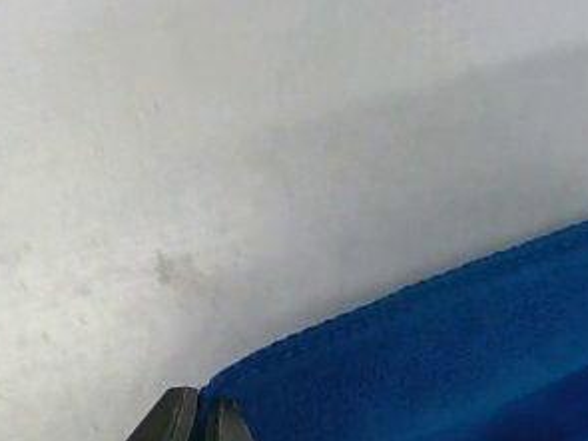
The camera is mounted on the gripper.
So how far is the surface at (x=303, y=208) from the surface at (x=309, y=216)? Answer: 0.4 cm
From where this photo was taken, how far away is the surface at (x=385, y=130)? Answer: 33.3 cm
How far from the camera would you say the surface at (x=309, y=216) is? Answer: 32.6 cm
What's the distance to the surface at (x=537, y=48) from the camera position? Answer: 34.3 cm
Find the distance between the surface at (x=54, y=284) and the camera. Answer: 31.4 cm
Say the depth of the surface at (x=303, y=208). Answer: 32.6 cm
